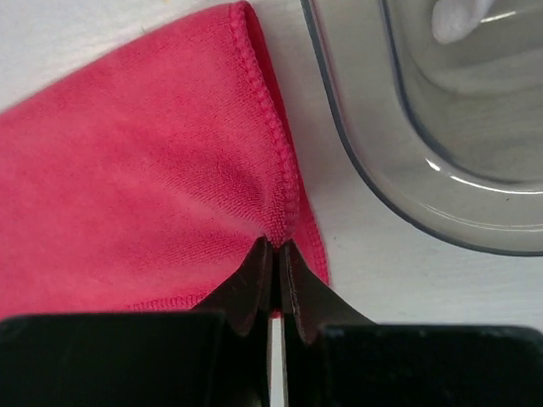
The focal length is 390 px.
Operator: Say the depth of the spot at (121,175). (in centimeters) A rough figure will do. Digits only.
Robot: 20
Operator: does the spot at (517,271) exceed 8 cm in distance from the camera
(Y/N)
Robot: Y
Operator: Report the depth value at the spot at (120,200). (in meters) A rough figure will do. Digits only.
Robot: 0.21
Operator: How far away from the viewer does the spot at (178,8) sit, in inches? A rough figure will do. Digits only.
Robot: 7
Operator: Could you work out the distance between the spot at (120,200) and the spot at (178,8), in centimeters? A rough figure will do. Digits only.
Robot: 10
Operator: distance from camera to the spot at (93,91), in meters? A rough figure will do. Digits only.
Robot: 0.18
